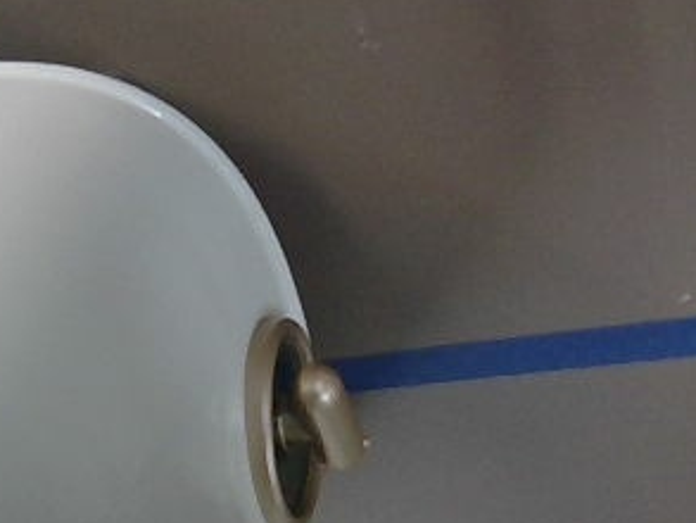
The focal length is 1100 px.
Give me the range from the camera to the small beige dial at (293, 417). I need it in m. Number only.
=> 0.207
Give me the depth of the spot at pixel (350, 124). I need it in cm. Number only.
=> 21.6
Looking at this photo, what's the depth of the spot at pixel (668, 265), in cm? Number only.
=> 22.4
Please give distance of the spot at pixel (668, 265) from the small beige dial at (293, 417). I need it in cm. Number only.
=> 7.9
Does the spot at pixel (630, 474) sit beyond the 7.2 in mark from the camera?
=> yes
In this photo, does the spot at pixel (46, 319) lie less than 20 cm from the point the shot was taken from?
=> yes
